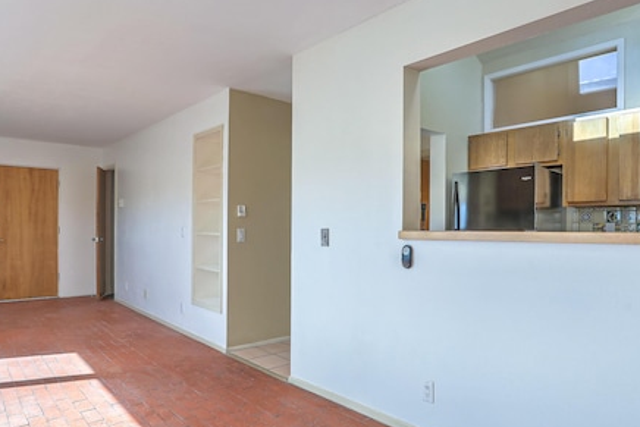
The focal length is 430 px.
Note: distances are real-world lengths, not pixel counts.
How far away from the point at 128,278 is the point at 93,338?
1.85 metres

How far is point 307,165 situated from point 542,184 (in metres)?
2.60

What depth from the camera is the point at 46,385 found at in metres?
3.09

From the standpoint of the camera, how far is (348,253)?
2.94m

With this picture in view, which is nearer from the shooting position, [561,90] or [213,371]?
[213,371]

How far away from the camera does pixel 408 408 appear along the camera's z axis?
2.56 m

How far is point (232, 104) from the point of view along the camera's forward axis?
13.7ft

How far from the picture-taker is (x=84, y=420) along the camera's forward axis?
2.55m

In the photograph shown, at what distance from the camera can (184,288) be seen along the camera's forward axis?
15.7 ft

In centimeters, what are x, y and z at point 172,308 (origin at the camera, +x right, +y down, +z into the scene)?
(-177, 114, 500)

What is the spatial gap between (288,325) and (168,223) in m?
1.93

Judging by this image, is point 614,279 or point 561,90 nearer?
point 614,279

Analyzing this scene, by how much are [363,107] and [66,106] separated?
3.58 m

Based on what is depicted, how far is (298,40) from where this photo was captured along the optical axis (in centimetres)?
313

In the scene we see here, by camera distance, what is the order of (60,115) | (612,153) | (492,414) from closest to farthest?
(492,414) → (612,153) → (60,115)

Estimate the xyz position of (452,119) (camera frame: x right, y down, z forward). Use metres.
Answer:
(1.37, -0.97, 4.72)

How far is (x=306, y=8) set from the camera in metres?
2.66

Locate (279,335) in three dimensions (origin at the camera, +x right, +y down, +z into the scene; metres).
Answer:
(-0.44, 1.28, 4.47)

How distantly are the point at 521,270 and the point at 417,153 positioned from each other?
942 mm

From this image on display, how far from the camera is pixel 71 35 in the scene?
116 inches

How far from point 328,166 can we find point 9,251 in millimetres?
5874

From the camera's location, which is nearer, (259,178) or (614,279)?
(614,279)

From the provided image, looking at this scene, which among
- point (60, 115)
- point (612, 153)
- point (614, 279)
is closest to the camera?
point (614, 279)
